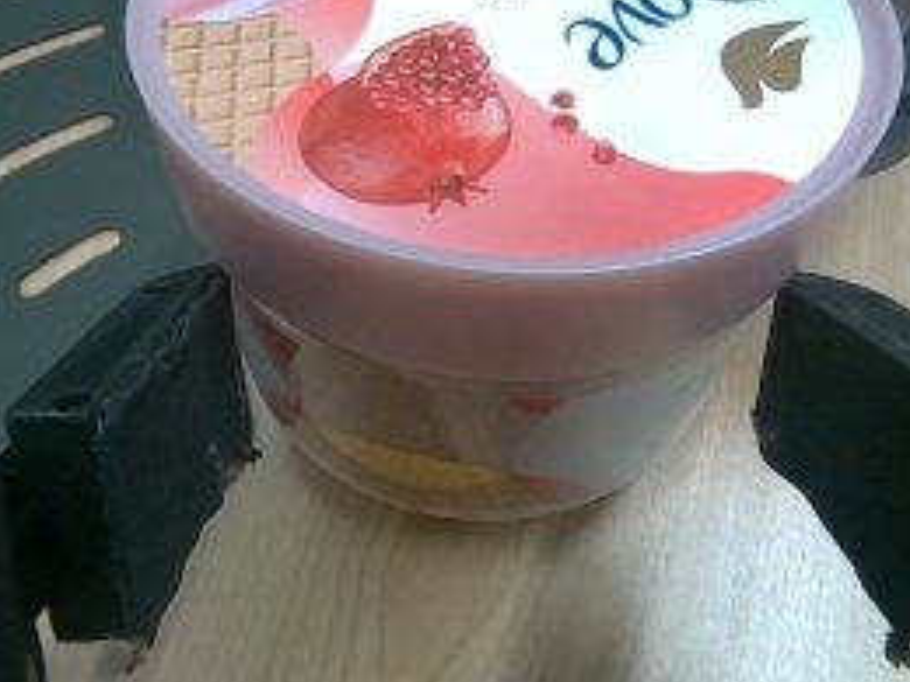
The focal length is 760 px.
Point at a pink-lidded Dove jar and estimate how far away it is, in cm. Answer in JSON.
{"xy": [519, 85], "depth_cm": 8.0}
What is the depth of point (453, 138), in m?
0.08
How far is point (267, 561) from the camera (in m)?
0.14
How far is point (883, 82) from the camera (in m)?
0.08
